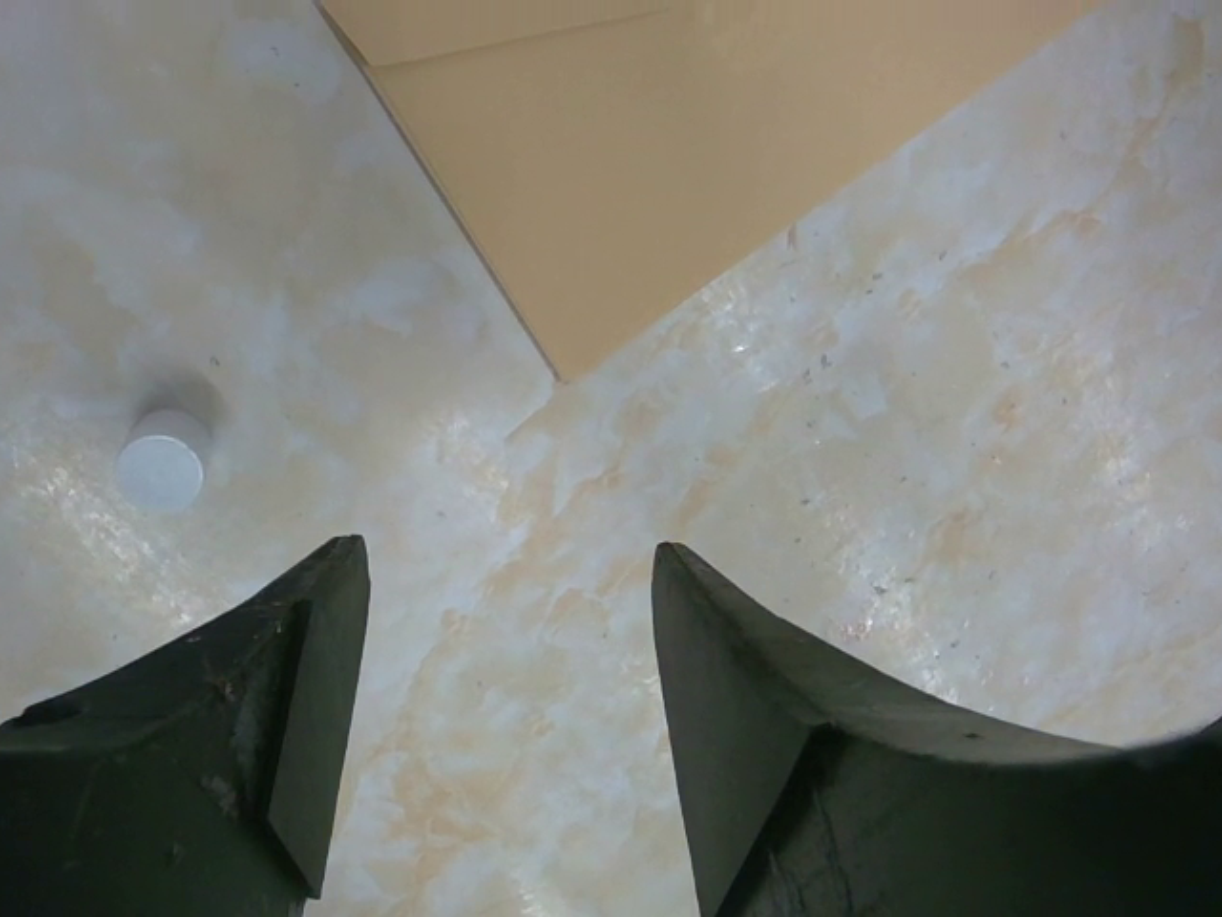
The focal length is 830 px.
Prompt: Tell me the width of the small white cap in the real world. In millimeters, please. Use a full sentence.
Response: A gripper closing on the small white cap needs an opening of about 19 mm.

Prompt: At what distance from the camera does the small white cap appear in millimeters? Use a full sentence.
Response: The small white cap sits 189 mm from the camera.

